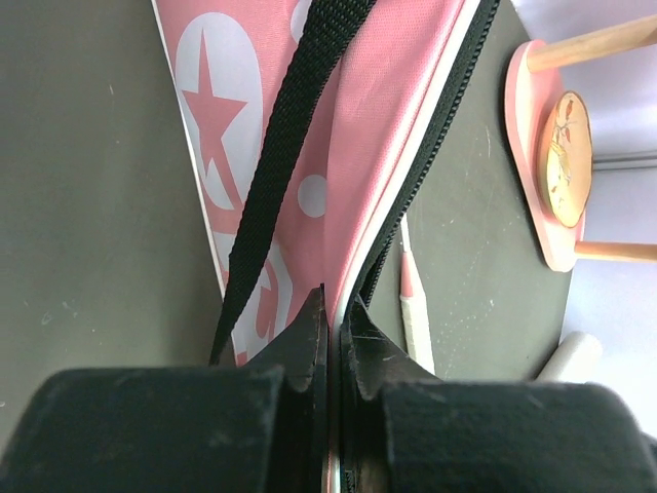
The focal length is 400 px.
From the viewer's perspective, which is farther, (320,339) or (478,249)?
(478,249)

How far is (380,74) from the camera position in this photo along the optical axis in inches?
4.17

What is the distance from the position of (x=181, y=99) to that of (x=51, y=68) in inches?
2.49

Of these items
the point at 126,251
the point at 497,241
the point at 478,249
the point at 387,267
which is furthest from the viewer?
the point at 497,241

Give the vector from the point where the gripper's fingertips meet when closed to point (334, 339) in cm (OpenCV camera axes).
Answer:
(-0.1, 0.5, -4.6)

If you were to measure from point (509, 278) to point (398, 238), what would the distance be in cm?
28.0

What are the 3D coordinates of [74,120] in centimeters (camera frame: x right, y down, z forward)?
(-13.6, -6.6, 20.8)

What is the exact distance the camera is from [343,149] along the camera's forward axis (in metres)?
0.114

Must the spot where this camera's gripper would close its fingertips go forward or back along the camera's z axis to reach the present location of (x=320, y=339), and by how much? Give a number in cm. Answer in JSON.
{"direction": "back", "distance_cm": 5.2}

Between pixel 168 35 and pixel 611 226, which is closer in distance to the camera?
pixel 168 35

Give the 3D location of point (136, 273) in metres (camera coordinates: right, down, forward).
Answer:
(-0.116, 0.016, 0.235)

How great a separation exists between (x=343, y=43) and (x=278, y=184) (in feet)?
0.168

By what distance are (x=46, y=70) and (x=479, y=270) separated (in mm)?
488

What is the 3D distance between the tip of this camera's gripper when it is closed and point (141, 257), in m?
0.145

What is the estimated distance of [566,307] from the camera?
2.610 ft

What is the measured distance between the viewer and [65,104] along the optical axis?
0.672 ft

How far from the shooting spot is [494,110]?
20.74 inches

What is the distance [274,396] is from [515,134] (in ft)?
1.866

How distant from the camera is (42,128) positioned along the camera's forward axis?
199 mm

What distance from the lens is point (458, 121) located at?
46.7 centimetres

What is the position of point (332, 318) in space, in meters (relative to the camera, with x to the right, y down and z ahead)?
(0.000, 0.020, 0.111)

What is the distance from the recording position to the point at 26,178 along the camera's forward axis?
0.642ft

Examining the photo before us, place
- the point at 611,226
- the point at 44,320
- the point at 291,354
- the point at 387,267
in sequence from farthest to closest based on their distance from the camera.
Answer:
the point at 611,226 → the point at 387,267 → the point at 44,320 → the point at 291,354

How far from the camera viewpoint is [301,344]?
93 millimetres

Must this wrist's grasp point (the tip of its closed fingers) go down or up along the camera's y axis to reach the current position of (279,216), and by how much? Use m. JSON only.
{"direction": "up", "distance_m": 0.031}

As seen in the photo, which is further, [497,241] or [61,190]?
[497,241]

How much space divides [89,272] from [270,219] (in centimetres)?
13.1
